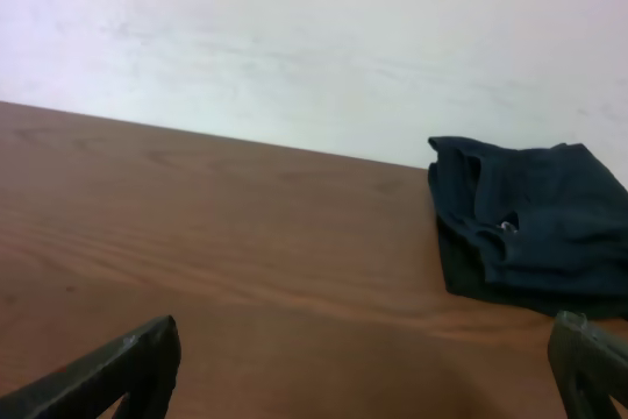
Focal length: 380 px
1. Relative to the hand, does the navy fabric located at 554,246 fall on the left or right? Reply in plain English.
Relative to the end effector, the navy fabric located at 554,246 falls on the right.
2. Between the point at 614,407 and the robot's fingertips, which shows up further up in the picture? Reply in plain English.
The robot's fingertips are further up in the picture.
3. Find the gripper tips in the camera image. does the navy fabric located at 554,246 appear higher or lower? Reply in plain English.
The navy fabric located at 554,246 is higher in the camera image.
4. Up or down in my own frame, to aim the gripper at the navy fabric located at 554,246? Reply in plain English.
In the gripper's own frame, the vertical direction toward the navy fabric located at 554,246 is down.
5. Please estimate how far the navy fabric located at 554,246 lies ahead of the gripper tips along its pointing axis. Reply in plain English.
To be level with the navy fabric located at 554,246, the gripper must still advance 22.6 cm.
